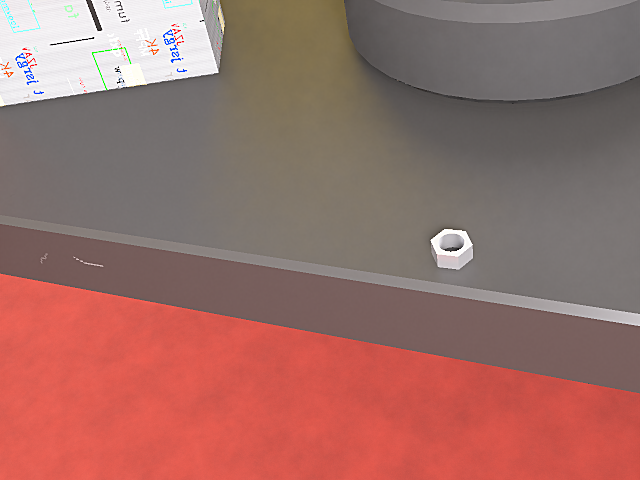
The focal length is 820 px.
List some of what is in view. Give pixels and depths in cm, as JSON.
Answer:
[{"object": "nut", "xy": [451, 241], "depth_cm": 21.9}]

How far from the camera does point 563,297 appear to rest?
0.663 ft

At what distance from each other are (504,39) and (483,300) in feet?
0.276

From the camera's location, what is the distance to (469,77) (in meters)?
0.257

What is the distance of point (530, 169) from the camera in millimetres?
239

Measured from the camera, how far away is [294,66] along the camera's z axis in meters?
0.301

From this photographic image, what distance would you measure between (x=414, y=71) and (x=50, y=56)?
0.133 metres

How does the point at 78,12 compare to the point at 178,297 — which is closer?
the point at 178,297

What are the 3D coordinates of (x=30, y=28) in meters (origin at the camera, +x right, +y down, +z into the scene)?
(-0.102, -0.075, 0.290)

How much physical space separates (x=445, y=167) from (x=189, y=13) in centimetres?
11.0

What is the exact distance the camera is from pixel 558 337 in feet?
0.681

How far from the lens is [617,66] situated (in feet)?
0.823

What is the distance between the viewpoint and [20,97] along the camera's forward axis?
31.0 centimetres

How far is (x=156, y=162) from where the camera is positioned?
0.271 metres

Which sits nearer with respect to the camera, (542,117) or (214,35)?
(542,117)

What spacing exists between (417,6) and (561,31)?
1.72 inches

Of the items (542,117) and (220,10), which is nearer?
(542,117)

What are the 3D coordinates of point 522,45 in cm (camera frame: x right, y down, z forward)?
(6.0, -5.8, 24.4)
